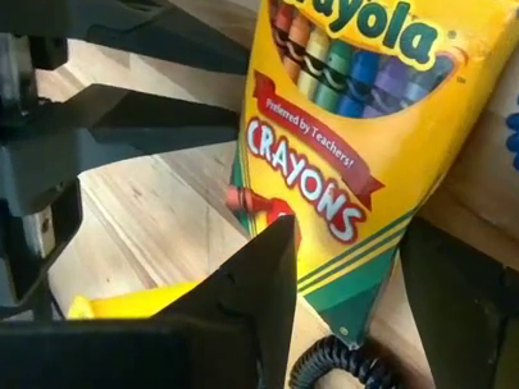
How far apart sideways are the gripper tips and the yellow-and-green crayon box at column 388, row 32, and in what direction (inches)?
right by 0.2 inches
